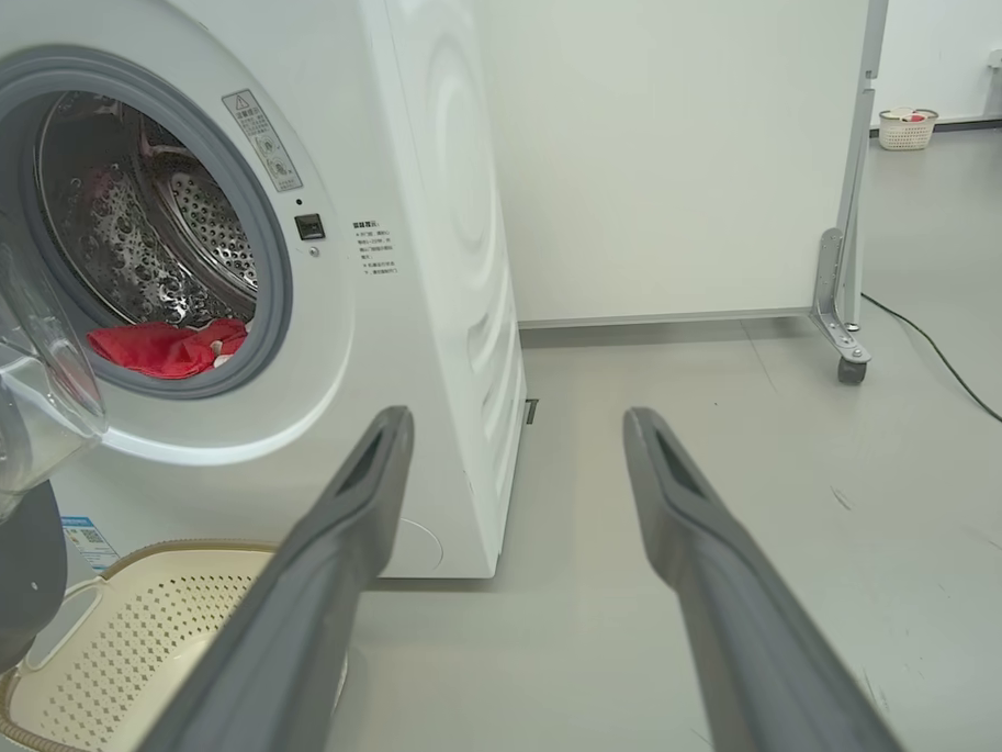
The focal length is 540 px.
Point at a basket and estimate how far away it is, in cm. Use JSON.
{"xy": [904, 123], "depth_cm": 199.7}
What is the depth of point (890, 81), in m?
2.121
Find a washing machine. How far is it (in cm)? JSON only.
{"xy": [216, 131], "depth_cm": 40.2}
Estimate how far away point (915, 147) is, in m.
2.023
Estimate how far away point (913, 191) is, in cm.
162.9
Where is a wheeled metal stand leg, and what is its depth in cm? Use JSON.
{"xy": [855, 356], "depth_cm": 86.0}
